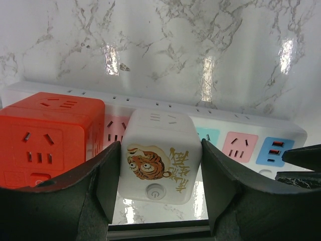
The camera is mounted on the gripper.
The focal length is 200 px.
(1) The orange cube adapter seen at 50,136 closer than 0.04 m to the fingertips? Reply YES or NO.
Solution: NO
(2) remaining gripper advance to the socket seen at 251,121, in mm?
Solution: 48
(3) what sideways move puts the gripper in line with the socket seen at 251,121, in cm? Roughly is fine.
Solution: right: 9
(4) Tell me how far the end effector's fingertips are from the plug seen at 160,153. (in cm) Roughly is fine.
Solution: 2
